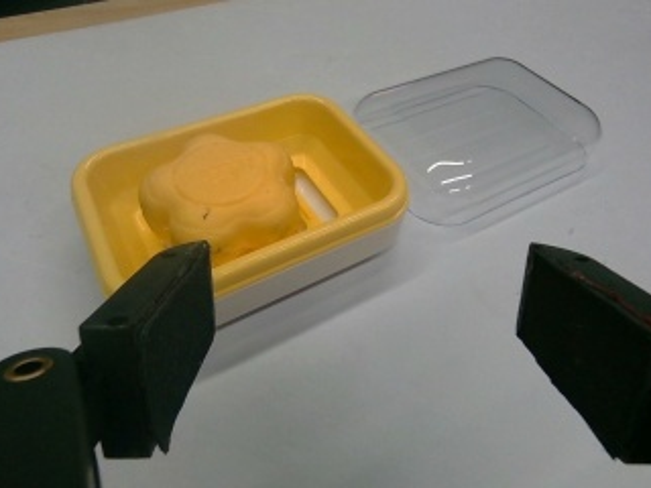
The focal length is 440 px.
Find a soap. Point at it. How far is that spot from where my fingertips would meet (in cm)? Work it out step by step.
Where the fingertips would meet: at (361, 273), depth ≈ 11.4 cm
Soap: at (216, 198), depth ≈ 16.5 cm
Ahead = object depth − fingertip depth = 16.5 − 11.4 = 5.1 cm
Right of the fingertips ≈ -5.0 cm
Down from the fingertips ≈ -2.5 cm
Total distance = √(ahead² + right² + down²) = √(5.1² + (-5.0)² + (-2.5)²) = 7.6 cm
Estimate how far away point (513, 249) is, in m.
0.218
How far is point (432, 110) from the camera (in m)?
0.288
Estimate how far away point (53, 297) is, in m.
0.188
